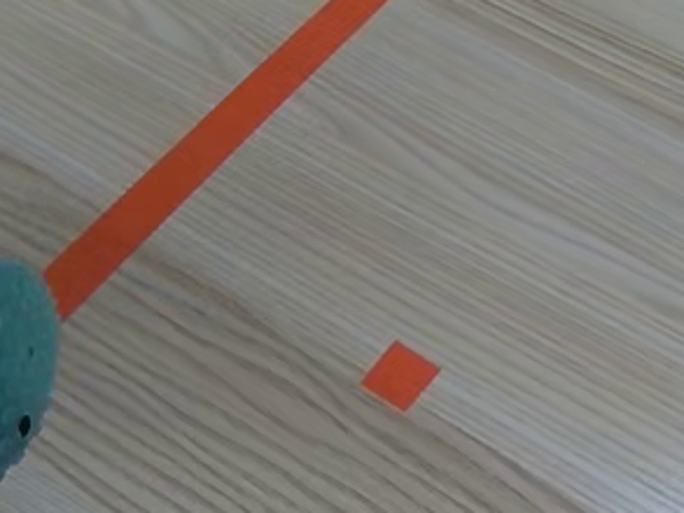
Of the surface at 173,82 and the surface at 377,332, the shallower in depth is the surface at 377,332.
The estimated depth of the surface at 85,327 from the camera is 32 centimeters.
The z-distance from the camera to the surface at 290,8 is 40 centimeters.
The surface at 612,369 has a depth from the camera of 30 centimeters.
